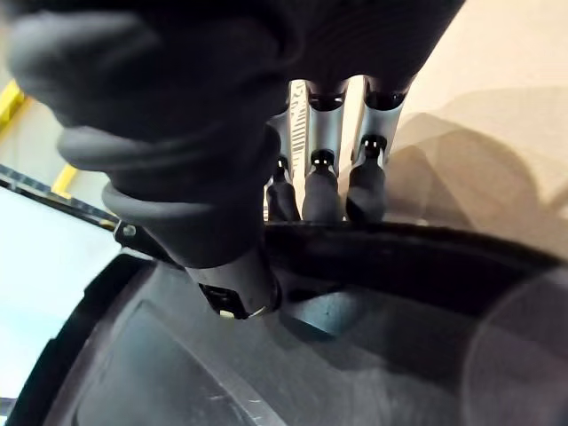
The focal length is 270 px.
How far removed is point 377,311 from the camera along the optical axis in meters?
0.097

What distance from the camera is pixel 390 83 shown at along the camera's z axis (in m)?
0.090

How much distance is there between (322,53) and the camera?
0.211ft

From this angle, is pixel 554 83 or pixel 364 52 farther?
pixel 554 83

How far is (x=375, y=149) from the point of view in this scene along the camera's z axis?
0.391 feet

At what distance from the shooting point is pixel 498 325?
9.2 centimetres

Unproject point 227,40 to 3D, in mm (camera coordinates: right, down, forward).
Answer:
(-7, -27, 39)

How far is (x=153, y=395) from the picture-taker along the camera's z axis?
154 mm

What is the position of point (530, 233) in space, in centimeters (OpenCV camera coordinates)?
(8.3, 0.3, 8.8)

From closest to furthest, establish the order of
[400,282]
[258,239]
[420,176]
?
1. [258,239]
2. [400,282]
3. [420,176]

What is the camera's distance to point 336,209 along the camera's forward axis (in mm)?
118

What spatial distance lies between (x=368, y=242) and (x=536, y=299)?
5.2cm

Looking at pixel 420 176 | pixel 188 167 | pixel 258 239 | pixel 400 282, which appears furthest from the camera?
pixel 420 176

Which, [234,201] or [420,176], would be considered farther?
[420,176]

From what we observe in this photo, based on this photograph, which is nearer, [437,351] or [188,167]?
[188,167]

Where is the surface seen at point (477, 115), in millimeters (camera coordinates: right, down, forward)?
(90, -48, 121)

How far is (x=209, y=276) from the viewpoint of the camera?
0.271 feet

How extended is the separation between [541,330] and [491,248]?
0.028 metres

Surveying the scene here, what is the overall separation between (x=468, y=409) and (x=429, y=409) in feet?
0.043

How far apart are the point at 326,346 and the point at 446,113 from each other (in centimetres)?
12.3

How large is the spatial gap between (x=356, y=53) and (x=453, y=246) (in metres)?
0.076

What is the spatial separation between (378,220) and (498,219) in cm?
4.5

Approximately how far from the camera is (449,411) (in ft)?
0.287
